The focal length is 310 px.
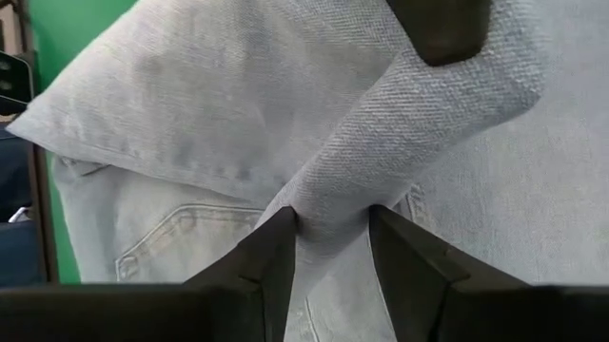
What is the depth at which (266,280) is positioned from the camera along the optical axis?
0.060 m

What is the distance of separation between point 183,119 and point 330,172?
0.341 ft

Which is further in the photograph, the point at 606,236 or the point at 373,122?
the point at 606,236

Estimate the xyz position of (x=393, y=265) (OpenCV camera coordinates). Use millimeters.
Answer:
(26, 27, 87)

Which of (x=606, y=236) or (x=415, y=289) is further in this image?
(x=606, y=236)

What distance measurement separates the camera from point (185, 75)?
0.158 metres

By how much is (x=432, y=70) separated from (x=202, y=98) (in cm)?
12.2

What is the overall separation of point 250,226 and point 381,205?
0.105 m

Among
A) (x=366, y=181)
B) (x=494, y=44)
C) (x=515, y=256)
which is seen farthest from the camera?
(x=515, y=256)

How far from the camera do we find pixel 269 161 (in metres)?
0.176

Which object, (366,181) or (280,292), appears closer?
(280,292)

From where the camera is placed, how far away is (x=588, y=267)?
0.659 ft

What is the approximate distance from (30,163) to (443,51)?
0.357 metres

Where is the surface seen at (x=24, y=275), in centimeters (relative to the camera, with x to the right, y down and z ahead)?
(-24.3, 9.1, 26.6)

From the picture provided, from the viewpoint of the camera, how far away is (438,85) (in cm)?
7.9

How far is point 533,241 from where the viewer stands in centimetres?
20.6

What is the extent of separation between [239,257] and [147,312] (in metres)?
0.033

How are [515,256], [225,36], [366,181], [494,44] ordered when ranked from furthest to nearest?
[515,256]
[225,36]
[366,181]
[494,44]

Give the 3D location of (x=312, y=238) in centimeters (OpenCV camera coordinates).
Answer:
(0.3, 2.6, 11.8)

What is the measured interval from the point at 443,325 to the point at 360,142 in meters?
0.052

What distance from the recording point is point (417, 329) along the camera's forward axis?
7.5cm

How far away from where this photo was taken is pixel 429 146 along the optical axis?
90 millimetres

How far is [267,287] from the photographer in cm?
6.1
